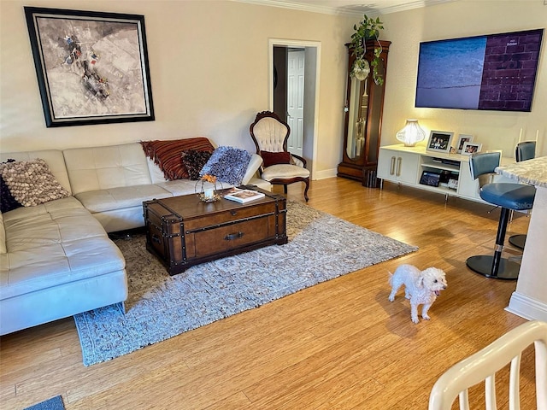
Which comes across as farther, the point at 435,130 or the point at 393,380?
the point at 435,130

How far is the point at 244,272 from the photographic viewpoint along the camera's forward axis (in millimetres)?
2869

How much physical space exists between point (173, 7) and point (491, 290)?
4.10 metres

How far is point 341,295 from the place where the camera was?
2.57 metres

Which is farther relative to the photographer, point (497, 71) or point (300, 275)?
point (497, 71)

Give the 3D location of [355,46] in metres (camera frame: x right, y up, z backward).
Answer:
(1.17, 2.25, -5.31)

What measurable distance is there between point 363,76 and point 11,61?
13.6 feet

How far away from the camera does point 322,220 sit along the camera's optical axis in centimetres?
397

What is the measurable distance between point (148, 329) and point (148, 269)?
31.4 inches

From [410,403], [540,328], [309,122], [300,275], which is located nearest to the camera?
[540,328]

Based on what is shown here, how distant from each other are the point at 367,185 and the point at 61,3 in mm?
4165

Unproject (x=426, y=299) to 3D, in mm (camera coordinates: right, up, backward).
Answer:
(909, -563, -2232)

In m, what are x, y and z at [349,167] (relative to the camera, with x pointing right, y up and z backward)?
(1.18, 0.58, -5.80)

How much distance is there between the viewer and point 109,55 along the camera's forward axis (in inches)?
152

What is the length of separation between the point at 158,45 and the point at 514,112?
400 cm

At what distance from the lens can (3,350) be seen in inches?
80.7

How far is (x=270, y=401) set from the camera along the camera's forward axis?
5.59 feet

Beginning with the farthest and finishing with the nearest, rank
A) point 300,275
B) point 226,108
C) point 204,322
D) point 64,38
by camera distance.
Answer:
point 226,108 → point 64,38 → point 300,275 → point 204,322

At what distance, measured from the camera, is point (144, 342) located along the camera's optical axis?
208cm

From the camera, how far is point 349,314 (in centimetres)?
235

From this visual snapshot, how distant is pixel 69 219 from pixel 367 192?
3.67 m

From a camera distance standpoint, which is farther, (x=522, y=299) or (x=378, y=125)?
(x=378, y=125)

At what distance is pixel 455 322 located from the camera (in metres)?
2.27
